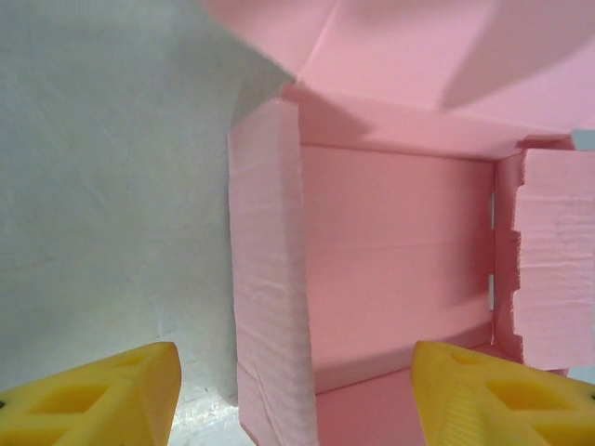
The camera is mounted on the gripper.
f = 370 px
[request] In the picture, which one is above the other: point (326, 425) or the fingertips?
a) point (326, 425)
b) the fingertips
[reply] b
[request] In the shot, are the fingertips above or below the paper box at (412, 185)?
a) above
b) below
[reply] b
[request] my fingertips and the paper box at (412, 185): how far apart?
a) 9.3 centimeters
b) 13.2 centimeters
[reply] a
